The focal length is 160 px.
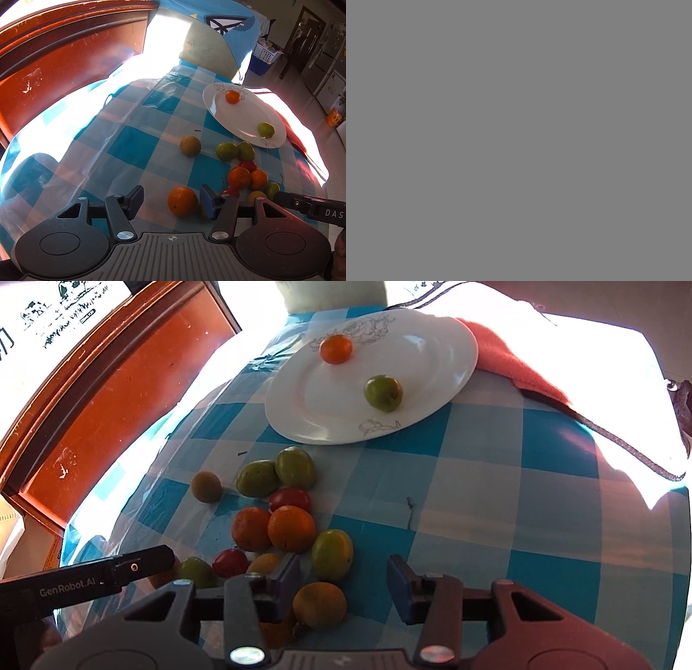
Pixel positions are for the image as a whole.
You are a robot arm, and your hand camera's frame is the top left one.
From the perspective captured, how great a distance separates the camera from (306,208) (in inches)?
5.44

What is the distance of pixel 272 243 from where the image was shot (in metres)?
0.049

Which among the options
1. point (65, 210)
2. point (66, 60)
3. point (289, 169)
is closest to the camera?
point (65, 210)

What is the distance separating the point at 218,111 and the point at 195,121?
55 mm

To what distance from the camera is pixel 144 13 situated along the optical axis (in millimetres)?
309

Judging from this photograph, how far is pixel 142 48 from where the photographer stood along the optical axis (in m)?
0.421

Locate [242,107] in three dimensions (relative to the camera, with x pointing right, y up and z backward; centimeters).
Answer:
(15.1, 9.3, -32.7)

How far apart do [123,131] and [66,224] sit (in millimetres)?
178

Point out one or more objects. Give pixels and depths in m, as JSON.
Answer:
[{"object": "brown round fruit", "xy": [190, 145], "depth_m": 0.210}, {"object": "large orange", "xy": [183, 201], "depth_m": 0.157}, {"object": "red-brown wooden board", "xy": [65, 54], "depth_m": 0.176}]

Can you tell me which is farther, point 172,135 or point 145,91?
point 145,91

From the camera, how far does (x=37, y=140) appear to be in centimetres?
18.3

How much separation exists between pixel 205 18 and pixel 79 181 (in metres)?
0.453

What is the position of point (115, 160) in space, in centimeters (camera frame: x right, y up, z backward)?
(-7.4, -1.4, -19.6)

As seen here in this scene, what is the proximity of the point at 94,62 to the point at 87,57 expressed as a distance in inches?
1.03

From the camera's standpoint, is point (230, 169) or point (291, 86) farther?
point (291, 86)

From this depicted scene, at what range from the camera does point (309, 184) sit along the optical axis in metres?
0.245

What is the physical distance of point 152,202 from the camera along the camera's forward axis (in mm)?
175

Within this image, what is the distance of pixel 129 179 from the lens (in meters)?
0.185
